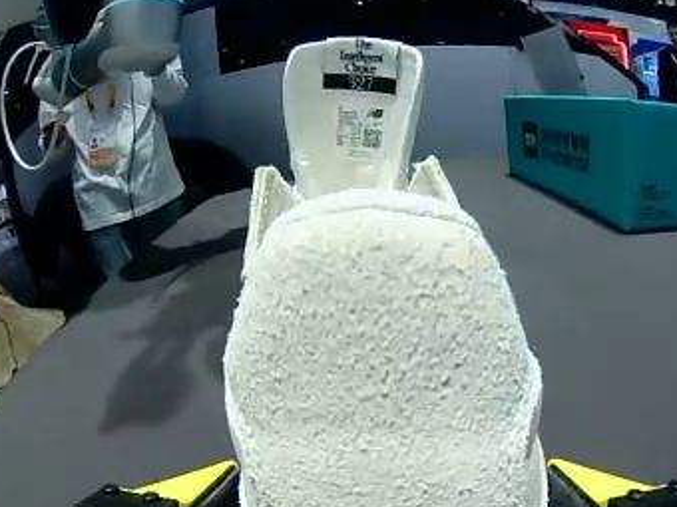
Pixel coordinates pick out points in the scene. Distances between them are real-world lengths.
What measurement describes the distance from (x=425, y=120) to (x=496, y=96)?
1.620ft

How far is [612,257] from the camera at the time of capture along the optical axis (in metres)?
0.316

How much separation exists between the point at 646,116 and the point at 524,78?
2.458 metres

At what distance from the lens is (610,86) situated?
236.4 centimetres

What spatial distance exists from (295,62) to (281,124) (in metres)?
2.458

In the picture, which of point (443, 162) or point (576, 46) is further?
point (576, 46)

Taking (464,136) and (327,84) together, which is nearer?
(327,84)

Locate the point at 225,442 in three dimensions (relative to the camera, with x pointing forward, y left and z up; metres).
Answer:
(0.194, 0.060, -0.093)

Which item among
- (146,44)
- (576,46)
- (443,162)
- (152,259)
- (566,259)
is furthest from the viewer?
(576,46)

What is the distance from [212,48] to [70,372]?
257.1 cm

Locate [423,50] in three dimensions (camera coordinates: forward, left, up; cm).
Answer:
(235.2, -47.2, 126.3)

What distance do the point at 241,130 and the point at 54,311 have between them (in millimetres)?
1541

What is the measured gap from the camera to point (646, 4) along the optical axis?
4069 mm

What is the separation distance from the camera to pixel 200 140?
2.517m

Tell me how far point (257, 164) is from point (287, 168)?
0.190 m

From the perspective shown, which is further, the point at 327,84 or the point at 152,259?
the point at 152,259

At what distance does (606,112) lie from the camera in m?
0.359

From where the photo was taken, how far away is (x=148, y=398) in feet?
0.799

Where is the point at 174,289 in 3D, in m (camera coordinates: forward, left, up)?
(0.426, 0.175, -0.033)

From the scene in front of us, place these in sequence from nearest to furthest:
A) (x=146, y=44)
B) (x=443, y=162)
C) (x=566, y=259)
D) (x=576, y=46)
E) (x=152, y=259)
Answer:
1. (x=566, y=259)
2. (x=146, y=44)
3. (x=152, y=259)
4. (x=443, y=162)
5. (x=576, y=46)

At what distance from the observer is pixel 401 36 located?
238.9 centimetres

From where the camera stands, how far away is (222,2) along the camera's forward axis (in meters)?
2.306

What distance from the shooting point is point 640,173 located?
33.8 cm
